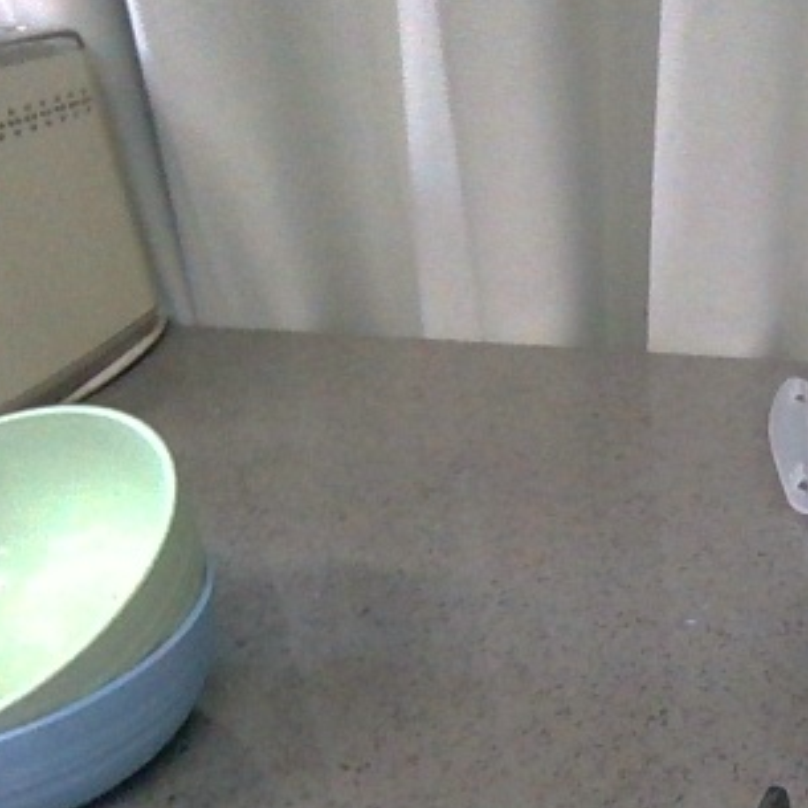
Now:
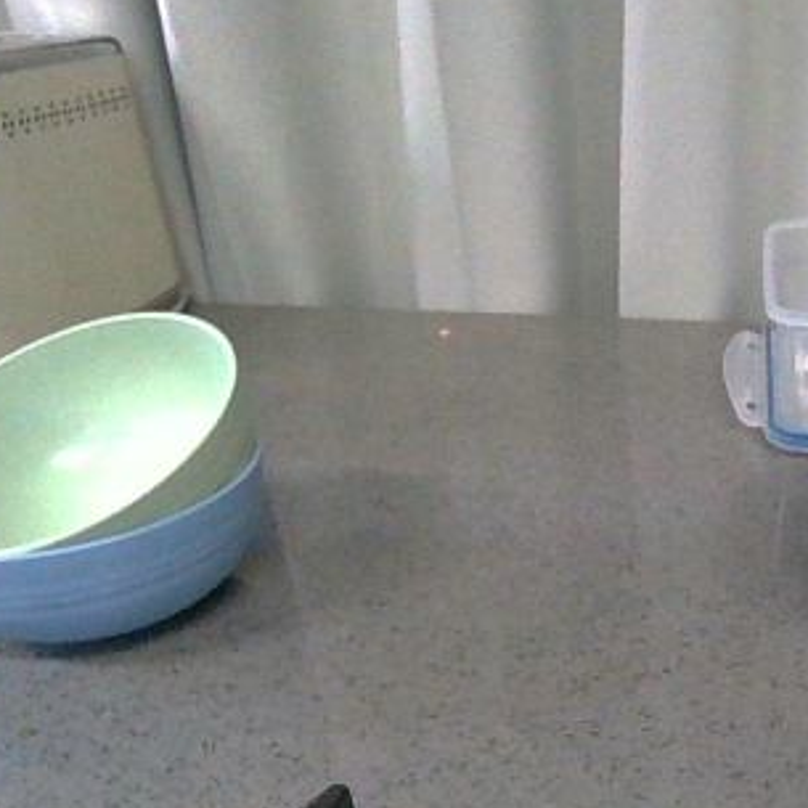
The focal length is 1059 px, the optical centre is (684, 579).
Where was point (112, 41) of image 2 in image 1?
[72, 34]
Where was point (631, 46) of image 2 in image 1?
[668, 47]
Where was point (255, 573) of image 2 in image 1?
[213, 713]
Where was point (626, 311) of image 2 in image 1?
[656, 344]
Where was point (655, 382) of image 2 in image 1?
[690, 442]
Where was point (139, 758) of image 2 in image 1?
out of view
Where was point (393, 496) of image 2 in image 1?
[382, 603]
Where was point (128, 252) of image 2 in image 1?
[94, 277]
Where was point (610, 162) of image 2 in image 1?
[641, 177]
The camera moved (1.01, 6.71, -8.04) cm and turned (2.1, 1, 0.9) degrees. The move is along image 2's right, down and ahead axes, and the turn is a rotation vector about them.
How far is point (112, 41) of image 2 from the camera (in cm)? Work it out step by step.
Match in image 1: (72, 34)
Lens distortion: too large to triangulate
Depth ≈ 67.2 cm
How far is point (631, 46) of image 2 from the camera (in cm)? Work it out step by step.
Match in image 1: (668, 47)
Lens distortion: small
With the camera's turn undone = (668, 47) rotated by (-2.1, -1, -0.9) degrees = (642, 95)
Disparity in y = 95 − 46 = 49 px
Pixels from centre = 95 − 579 = -484 px
Depth = (focal length × move down − pixels from centre × move ahead) ÷ disparity = (1059 × 6.71 − (-484) × (-8.04)) ÷ 49 = (7105.89 − 3891.36) ÷ 49 = 3214.53 ÷ 49 = 65.6 cm
